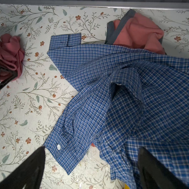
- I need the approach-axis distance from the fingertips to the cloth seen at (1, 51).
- 26.1 centimeters
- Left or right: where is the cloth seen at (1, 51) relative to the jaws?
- left
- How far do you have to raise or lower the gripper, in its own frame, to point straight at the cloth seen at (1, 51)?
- up by 5.0 centimeters
